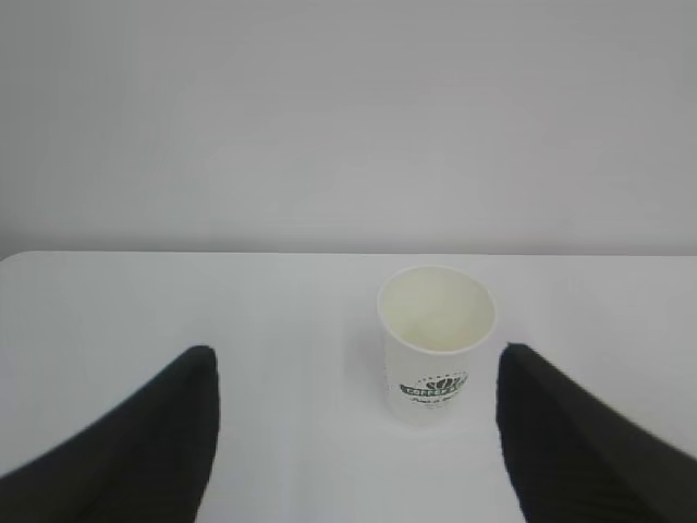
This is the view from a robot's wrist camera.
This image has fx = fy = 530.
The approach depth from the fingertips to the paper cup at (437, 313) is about 302 mm.
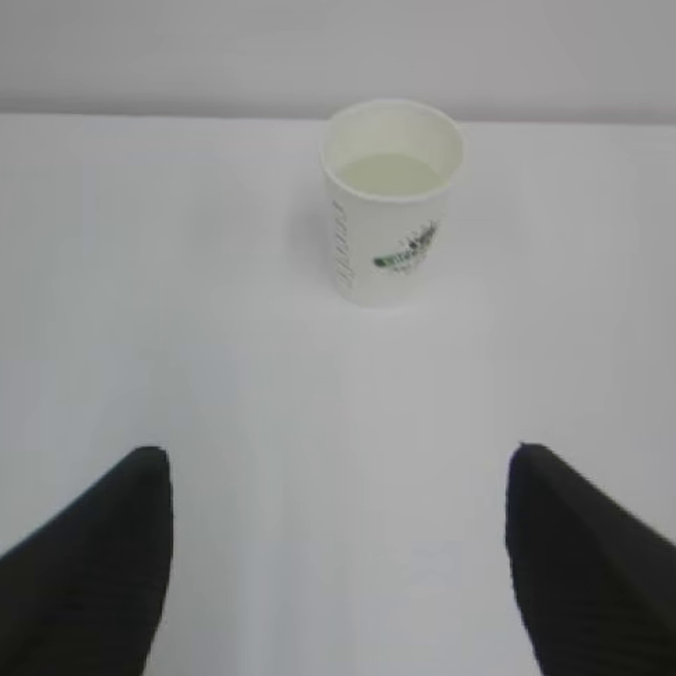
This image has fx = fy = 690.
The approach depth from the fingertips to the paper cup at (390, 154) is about 347 mm.
